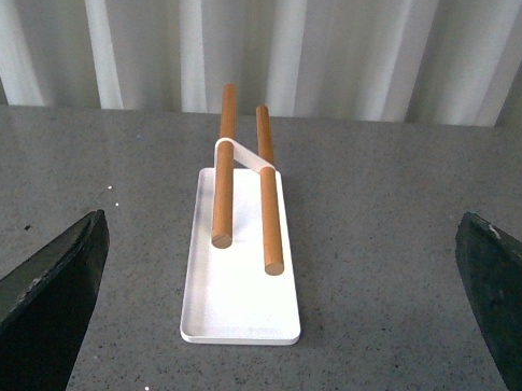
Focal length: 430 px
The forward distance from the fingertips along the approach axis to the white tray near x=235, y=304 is 19.4 centimeters.
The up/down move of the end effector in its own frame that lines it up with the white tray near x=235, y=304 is 26.6 centimeters down.
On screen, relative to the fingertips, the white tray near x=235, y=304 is lower.
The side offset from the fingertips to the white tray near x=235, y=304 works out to 1.2 centimeters to the left.
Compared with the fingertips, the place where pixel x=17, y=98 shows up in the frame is higher.
